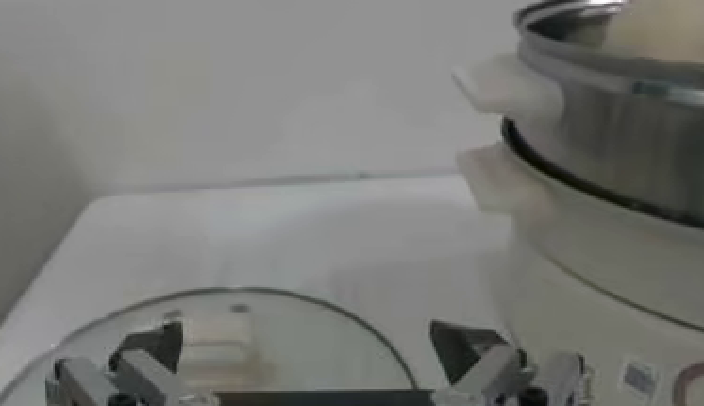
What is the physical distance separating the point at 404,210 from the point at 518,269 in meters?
0.237

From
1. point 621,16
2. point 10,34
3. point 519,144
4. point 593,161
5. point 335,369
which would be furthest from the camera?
point 10,34

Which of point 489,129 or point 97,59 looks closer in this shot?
point 97,59

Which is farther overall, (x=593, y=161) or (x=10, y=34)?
(x=10, y=34)

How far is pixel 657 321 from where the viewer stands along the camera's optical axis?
33.3cm

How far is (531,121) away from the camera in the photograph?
0.361 meters

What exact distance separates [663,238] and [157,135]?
1.752ft

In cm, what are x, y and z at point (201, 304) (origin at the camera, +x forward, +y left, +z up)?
(49.5, 12.4, -8.3)

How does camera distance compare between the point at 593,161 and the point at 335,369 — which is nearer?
the point at 593,161

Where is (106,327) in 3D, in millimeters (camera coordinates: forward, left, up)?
(474, 195, -99)

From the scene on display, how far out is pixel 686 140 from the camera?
0.943 feet

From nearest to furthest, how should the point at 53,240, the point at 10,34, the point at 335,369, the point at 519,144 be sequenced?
the point at 519,144 < the point at 335,369 < the point at 10,34 < the point at 53,240

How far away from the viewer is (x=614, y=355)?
35.5 centimetres

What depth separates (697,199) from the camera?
0.294 metres

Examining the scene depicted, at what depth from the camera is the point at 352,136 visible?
2.324ft

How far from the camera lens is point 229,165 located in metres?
0.711

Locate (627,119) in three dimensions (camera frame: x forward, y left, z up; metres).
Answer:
(0.304, -0.126, 0.039)

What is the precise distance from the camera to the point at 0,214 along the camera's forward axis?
712 millimetres

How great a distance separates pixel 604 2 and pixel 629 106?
0.692ft

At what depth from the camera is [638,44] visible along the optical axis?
0.343 m

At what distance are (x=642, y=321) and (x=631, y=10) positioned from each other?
16.5 centimetres

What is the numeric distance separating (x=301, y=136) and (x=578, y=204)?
1.342 ft

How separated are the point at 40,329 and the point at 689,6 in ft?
1.603
